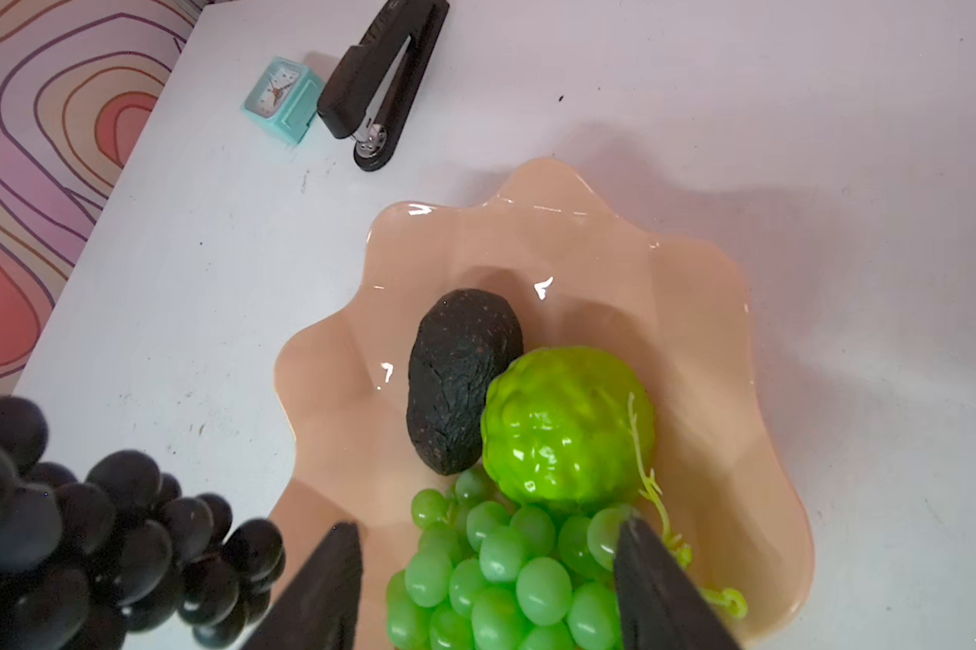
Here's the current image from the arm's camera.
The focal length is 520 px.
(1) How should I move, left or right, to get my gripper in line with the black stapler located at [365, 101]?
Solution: Left, that's it.
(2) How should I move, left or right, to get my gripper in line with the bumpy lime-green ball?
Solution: Right, that's it.
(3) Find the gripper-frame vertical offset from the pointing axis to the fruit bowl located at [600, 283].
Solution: The gripper should go 4 cm down.
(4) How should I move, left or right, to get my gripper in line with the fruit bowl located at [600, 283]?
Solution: Right, that's it.
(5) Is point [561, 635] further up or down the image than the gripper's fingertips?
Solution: In the image, point [561, 635] appears further down.
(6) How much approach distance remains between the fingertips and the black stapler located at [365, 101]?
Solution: Something like 32 cm.
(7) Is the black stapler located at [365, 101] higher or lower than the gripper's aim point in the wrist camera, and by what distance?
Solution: Moving 1 cm up aligns it.
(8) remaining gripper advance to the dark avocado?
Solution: 14 cm more.
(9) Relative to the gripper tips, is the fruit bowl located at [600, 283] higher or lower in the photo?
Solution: In the photo, the fruit bowl located at [600, 283] appears higher than the gripper tips.
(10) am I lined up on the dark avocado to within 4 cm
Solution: no
